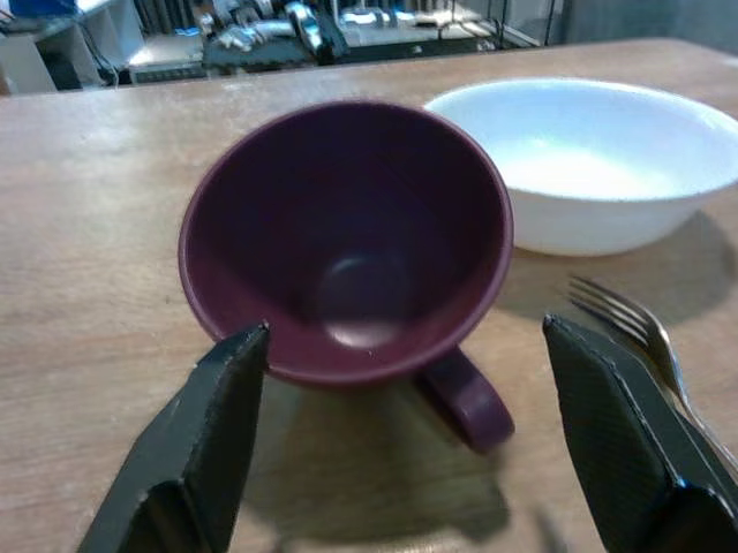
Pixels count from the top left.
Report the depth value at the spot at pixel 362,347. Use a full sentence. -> The camera sees the spot at pixel 362,347 at a depth of 17.6 cm.
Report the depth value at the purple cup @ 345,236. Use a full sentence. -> The camera sees the purple cup @ 345,236 at a depth of 19.9 cm.
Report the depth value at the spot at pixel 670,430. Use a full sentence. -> The camera sees the spot at pixel 670,430 at a depth of 6.9 cm.
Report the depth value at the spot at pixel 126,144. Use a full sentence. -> The camera sees the spot at pixel 126,144 at a depth of 37.9 cm.
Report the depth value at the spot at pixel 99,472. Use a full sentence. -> The camera sees the spot at pixel 99,472 at a depth of 15.1 cm.
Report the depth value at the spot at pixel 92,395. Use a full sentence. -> The camera sees the spot at pixel 92,395 at a depth of 17.6 cm.
